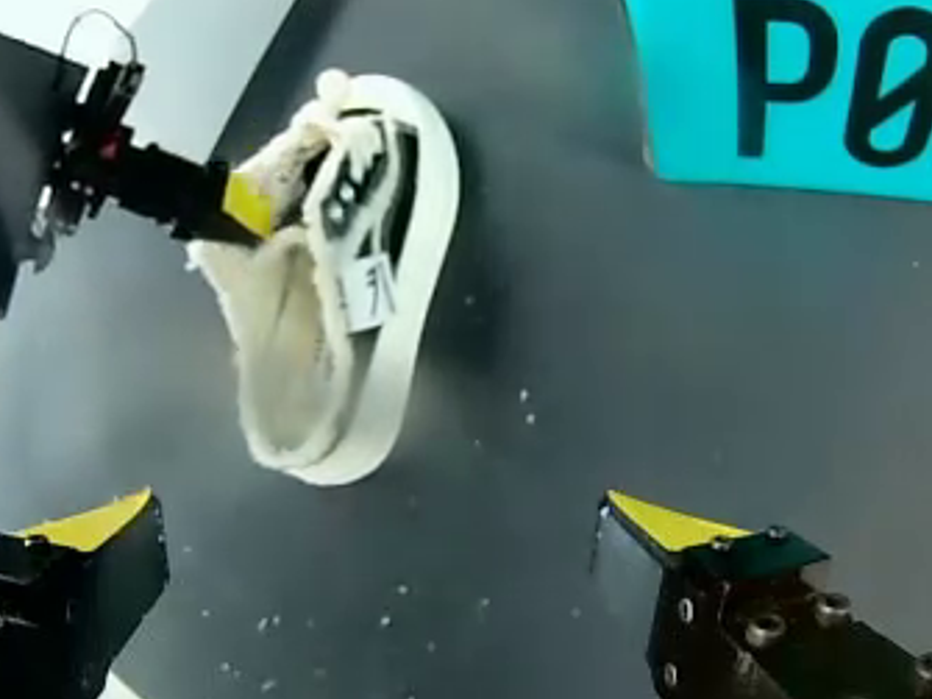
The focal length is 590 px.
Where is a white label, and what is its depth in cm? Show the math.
Position in the image: (365, 277)
Edges: (368, 257), (368, 330)
Span in pixels = 330 - 257 = 73 px
Actual span ~ 3.6 cm
Depth = focal length * actual span / span in pixels = 590 * 3.6 / 73 = 29.1 cm
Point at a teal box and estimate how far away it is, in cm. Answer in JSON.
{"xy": [799, 6], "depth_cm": 16.7}
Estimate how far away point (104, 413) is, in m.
0.43
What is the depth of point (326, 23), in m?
0.54
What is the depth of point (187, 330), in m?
0.42
